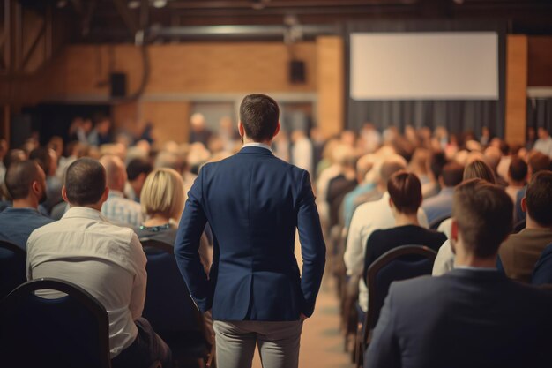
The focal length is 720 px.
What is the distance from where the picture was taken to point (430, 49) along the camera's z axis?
15.0 m

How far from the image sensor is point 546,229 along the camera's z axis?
2984 millimetres

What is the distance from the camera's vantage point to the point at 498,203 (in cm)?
177

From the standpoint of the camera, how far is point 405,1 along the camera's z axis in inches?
636

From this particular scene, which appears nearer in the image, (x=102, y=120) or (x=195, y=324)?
(x=195, y=324)

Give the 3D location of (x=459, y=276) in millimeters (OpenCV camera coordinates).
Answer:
(445, 224, 1751)

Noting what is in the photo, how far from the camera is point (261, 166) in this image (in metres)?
2.42

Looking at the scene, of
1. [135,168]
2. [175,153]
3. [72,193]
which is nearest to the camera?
[72,193]

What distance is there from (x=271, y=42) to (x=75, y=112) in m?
4.65

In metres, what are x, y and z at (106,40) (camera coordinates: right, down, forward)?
(-3.98, -3.37, 16.98)

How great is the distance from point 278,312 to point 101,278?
656 mm

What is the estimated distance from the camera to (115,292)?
8.50 feet

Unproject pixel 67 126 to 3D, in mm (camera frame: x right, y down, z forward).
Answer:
(-4552, -1251, 15797)

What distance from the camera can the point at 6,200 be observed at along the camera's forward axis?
4.63 m

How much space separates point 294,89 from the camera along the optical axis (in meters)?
16.1

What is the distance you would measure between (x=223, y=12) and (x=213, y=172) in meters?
15.4

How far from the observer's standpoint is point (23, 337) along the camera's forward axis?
91.4 inches

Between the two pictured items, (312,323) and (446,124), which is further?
(446,124)

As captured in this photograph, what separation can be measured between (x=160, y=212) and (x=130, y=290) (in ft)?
3.23

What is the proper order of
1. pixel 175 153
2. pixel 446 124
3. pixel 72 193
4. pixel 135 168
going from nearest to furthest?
pixel 72 193 < pixel 135 168 < pixel 175 153 < pixel 446 124

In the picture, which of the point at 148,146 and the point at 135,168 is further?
the point at 148,146

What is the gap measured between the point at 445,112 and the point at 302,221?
1341 cm

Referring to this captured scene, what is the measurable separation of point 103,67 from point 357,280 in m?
13.1
